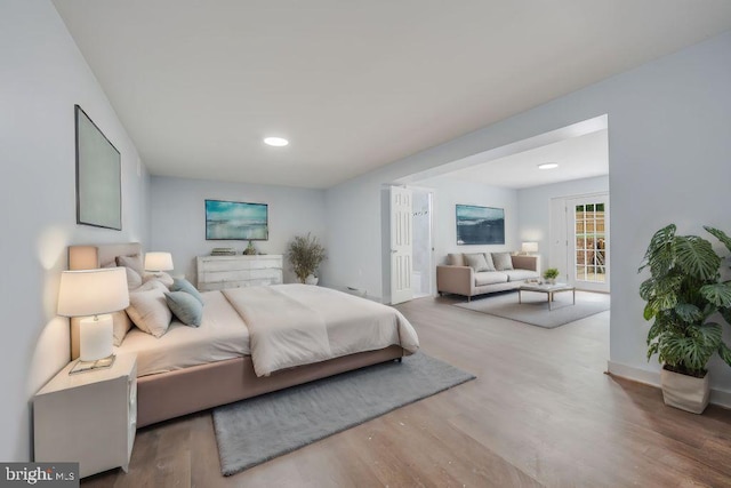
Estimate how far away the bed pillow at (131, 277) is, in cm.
249.3
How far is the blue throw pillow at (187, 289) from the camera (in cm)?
271.1
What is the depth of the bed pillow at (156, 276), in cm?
323.9
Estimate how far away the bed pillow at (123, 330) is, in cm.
191.4
